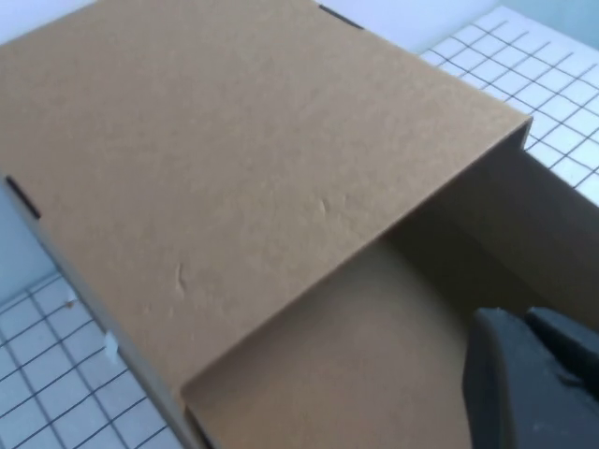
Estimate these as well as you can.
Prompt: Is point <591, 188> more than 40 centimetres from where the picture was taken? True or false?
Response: True

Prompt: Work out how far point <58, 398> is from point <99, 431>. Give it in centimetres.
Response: 6.1 centimetres

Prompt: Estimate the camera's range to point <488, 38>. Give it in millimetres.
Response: 877 millimetres

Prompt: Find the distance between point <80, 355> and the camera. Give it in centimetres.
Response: 60.1 centimetres

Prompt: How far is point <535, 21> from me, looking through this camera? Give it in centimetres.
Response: 91.8 centimetres

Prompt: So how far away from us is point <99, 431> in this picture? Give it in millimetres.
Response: 550 millimetres

